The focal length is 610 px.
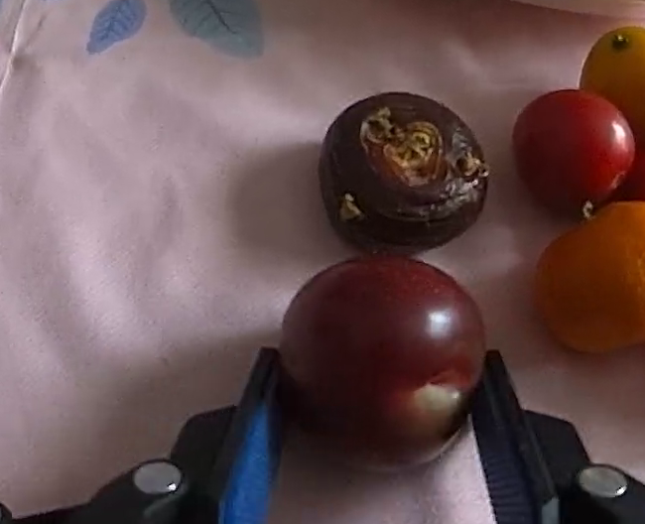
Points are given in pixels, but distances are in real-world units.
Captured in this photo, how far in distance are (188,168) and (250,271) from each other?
34 mm

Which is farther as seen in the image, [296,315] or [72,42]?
[72,42]

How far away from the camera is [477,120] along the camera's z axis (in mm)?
163

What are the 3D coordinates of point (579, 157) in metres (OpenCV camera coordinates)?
(0.060, -0.024, 0.132)

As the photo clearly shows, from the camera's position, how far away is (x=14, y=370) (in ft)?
0.42

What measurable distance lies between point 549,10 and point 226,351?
151 millimetres

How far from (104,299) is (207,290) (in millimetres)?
25

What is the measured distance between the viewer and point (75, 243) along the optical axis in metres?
0.14

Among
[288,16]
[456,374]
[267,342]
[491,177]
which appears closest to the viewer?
[456,374]

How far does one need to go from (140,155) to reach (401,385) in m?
0.10

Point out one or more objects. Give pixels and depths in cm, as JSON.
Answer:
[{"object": "dark red plum", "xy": [381, 355], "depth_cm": 10.0}]

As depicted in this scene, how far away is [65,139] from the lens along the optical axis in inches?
6.14

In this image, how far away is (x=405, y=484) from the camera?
0.395ft

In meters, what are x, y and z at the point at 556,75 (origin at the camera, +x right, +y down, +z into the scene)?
(0.071, -0.057, 0.171)

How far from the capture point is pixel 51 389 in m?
0.13

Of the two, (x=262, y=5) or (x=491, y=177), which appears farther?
(x=262, y=5)

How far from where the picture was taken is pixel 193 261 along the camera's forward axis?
0.466 ft

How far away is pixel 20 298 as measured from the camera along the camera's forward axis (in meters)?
0.14
